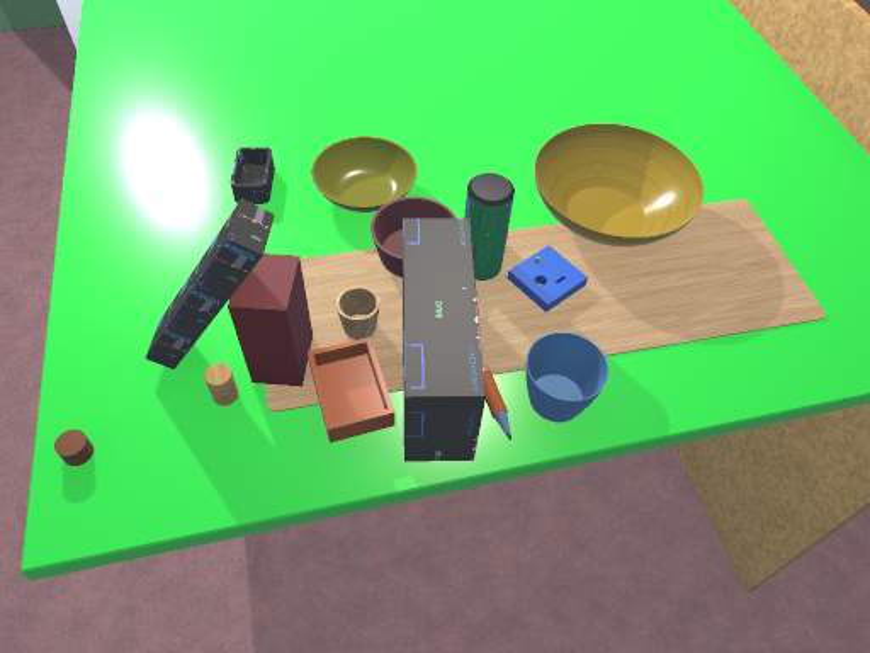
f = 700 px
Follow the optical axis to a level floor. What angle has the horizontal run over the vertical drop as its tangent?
37°
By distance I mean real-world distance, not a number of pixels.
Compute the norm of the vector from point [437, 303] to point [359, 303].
161mm
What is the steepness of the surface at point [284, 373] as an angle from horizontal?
90°
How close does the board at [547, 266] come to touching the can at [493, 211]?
11mm
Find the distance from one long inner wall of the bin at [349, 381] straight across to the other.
59mm
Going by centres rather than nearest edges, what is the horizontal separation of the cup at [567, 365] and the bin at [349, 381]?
226mm
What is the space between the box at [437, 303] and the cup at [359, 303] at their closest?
26mm
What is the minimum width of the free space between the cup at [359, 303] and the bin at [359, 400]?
15mm
